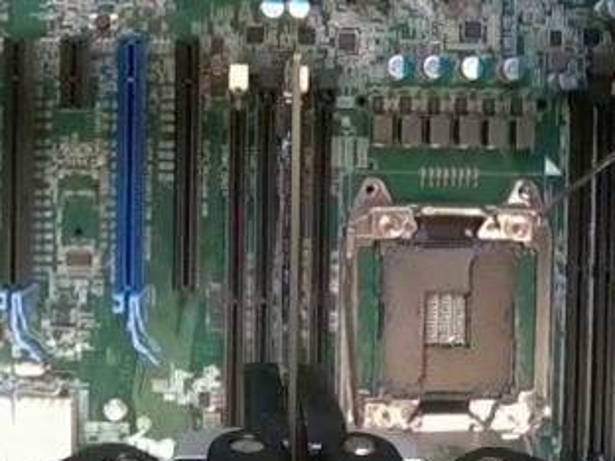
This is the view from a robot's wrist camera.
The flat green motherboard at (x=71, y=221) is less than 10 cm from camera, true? no
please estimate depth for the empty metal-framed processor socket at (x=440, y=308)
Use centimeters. 29.5 cm
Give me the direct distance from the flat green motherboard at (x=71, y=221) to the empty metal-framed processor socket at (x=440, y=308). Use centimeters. 13.9 cm
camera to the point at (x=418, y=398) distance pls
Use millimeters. 296 mm
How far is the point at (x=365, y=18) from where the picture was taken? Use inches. 11.1 in
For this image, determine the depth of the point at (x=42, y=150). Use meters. 0.274 m
